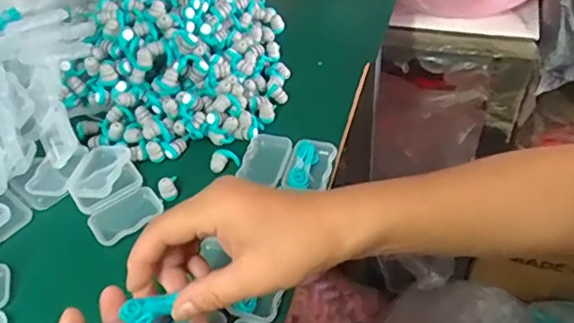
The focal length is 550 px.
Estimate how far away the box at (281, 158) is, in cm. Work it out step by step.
Opposite edges: (243, 157), (333, 167)
Actual span: about 7.7 cm
Span in pixels = sqrt((333 - 243)^2 + (167 - 157)^2) = 91 px
Distance from the camera = focal length * actual span / span in pixels = 550 * 7.7 / 91 = 46.5 cm
